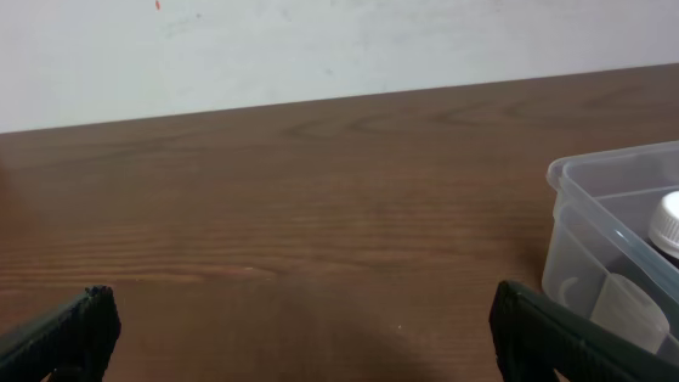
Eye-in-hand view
Operator: How far forward is the white cap seen at [660, 230], measured from the fingertips along where the gripper points? Say it as you would aloud.
Robot: Eight centimetres.
Operator: I need to line up with the white cap seen at [660, 230]. How far sideways? Say it as you would aloud.
Robot: Seventeen centimetres to the right.
